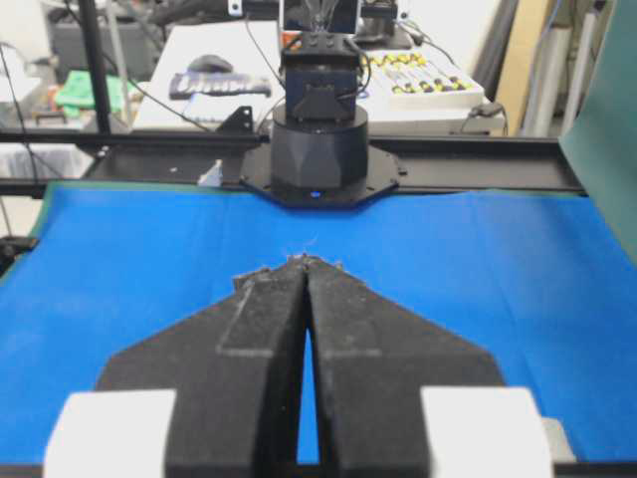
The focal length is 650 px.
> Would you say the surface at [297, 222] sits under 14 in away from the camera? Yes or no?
No.
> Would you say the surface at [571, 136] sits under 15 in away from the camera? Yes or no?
No.
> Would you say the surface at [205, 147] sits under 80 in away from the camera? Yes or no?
Yes.
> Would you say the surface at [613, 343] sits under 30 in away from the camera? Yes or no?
Yes.
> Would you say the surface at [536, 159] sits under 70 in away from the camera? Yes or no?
Yes.
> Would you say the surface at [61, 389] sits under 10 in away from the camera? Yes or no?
No.
